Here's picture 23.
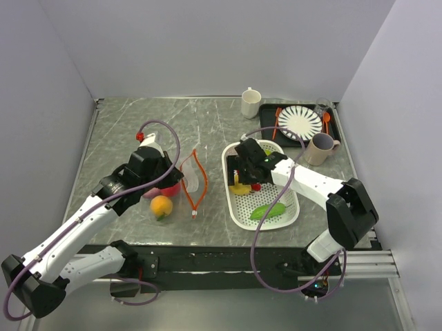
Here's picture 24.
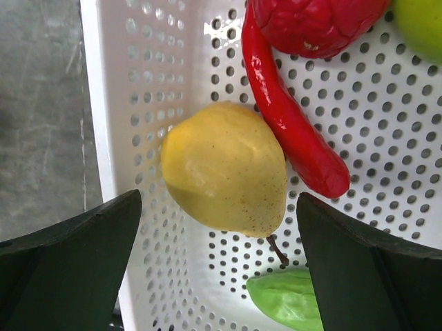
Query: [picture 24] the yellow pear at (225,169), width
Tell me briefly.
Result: For the yellow pear at (225,169), the width is 8 cm.
